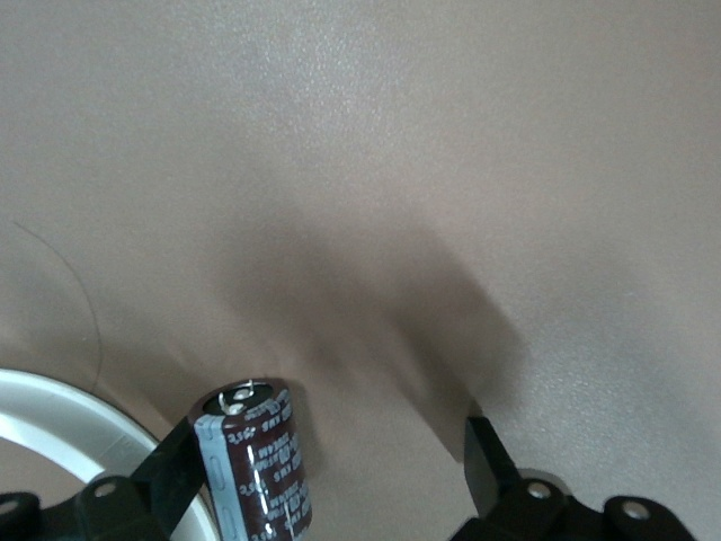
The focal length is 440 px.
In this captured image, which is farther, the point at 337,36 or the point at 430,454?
the point at 430,454

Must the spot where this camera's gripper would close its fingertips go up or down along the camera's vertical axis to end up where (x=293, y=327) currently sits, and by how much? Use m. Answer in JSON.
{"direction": "up", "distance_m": 0.045}

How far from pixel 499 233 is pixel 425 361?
0.05 meters

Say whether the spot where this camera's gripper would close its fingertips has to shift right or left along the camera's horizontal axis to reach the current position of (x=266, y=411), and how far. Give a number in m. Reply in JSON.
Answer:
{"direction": "left", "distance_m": 0.019}

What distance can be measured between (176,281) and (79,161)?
0.05 meters

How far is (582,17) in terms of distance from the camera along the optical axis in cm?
12.0

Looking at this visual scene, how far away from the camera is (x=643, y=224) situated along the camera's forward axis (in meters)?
0.13

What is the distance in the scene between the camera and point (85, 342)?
0.15 m

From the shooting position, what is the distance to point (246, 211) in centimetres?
13.7

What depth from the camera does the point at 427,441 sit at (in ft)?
0.48

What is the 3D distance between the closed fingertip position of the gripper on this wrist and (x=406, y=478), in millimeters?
29

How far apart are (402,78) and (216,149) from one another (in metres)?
0.06

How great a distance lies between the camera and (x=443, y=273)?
13.7 centimetres

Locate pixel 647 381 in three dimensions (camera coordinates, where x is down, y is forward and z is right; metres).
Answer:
(0.034, 0.139, 0.091)

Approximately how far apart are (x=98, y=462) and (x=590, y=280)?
6.35 inches

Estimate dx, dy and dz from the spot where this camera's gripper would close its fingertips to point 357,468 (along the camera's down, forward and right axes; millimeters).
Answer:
(5, -12, 8)

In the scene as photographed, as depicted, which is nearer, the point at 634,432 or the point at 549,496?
the point at 549,496

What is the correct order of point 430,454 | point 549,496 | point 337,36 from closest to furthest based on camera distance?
point 549,496 → point 337,36 → point 430,454

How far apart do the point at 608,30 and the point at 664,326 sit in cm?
8.9

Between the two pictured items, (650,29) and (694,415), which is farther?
(694,415)

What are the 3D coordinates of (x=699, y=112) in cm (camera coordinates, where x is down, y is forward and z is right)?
(-4.6, 12.3, 9.5)

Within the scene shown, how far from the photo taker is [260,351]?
0.15 m

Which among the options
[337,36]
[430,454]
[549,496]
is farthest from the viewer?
[430,454]

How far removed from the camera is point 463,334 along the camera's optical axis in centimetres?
14.0

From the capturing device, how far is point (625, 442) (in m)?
0.14

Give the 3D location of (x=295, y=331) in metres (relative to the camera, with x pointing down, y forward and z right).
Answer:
(0.019, 0.144, -0.022)

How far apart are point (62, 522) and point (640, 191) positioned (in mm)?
176
